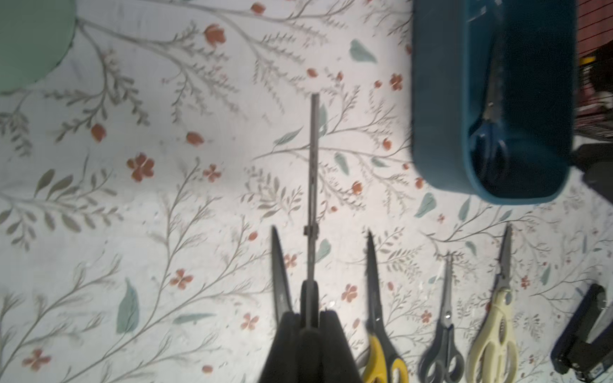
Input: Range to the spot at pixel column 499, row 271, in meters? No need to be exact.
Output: 0.30 meters.
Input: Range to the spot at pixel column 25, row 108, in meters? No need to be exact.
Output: 0.14 meters.
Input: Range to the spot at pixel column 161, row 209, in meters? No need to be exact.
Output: 0.17 meters.
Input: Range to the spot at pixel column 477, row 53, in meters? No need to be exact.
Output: 0.27 meters.
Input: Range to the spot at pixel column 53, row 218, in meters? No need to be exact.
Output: 0.15 meters.
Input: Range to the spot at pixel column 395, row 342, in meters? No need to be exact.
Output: 0.25 meters.
